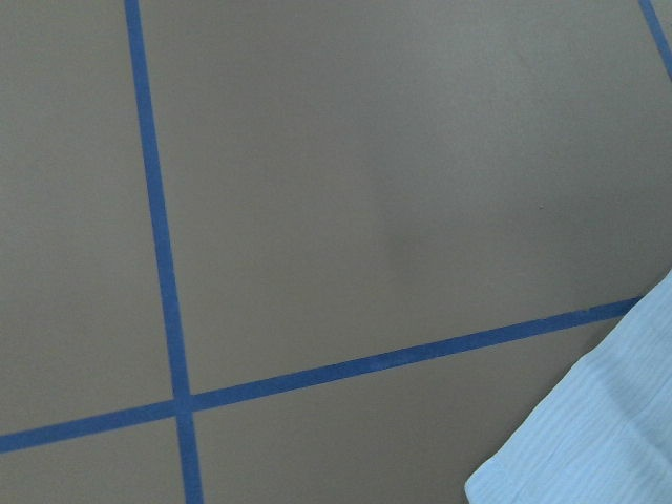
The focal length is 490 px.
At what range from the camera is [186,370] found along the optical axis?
298 mm

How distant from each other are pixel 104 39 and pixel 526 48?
1.025 ft

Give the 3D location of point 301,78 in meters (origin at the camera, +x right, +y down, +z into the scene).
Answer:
(-0.025, -0.127, 0.352)

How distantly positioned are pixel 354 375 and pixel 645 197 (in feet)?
0.812

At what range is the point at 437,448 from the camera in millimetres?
300

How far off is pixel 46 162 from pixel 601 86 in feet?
1.321

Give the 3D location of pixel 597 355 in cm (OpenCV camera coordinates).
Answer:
(17.1, 6.6, 31.9)

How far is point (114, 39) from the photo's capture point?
0.346 meters

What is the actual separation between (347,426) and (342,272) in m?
0.096

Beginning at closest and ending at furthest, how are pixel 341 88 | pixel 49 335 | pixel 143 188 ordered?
pixel 49 335 → pixel 143 188 → pixel 341 88

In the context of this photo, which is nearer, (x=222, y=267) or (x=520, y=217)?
(x=222, y=267)

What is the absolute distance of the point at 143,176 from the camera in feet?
1.063

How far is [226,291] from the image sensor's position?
0.311 metres

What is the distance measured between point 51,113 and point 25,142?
0.026m

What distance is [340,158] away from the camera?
1.115ft

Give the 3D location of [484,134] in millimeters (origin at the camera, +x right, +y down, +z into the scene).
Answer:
(107, -87, 354)

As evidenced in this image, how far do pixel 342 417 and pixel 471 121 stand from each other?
0.226 m

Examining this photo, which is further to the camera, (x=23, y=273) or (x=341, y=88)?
(x=341, y=88)

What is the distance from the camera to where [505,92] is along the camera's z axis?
0.364 metres

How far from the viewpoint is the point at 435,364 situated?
312mm

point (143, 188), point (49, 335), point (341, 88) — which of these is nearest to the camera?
point (49, 335)

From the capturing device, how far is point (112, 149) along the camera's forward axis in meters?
0.327
